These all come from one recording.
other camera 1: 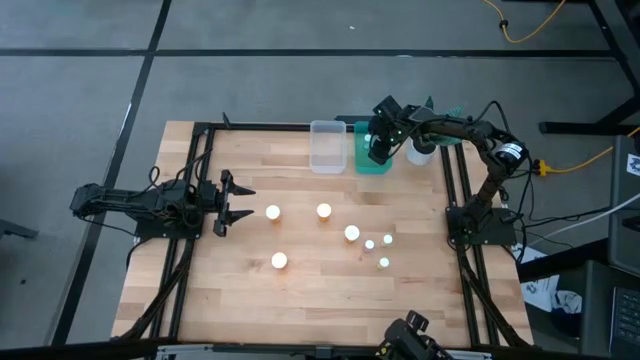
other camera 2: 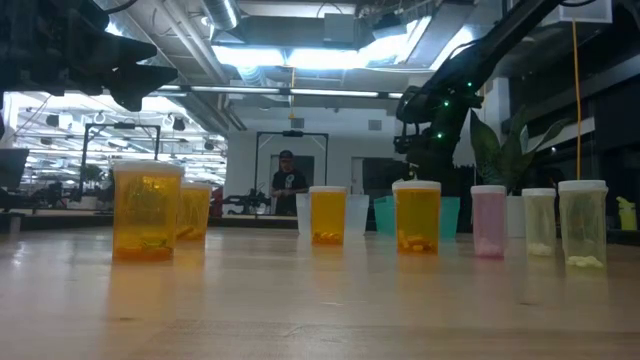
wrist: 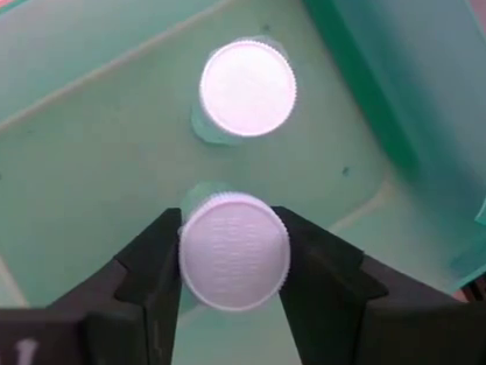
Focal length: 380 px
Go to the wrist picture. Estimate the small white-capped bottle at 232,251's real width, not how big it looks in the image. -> 0.025 m
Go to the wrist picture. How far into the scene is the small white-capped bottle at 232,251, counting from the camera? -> 0.087 m
